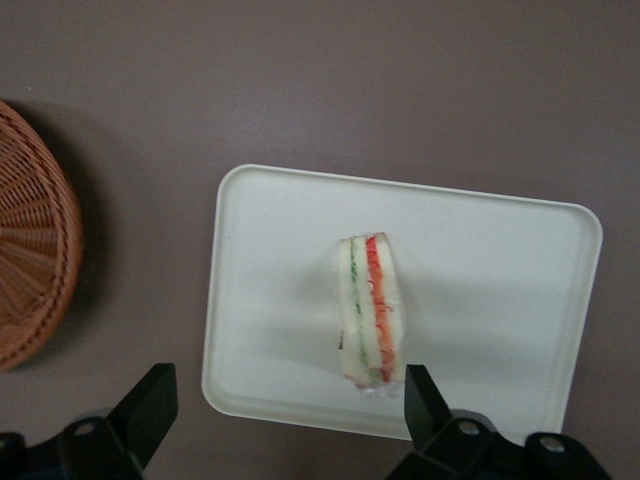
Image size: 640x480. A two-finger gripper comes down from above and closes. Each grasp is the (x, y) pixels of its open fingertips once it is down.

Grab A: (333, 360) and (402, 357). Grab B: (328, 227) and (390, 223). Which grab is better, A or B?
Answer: A

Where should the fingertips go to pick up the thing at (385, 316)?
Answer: [[321, 349], [420, 338]]

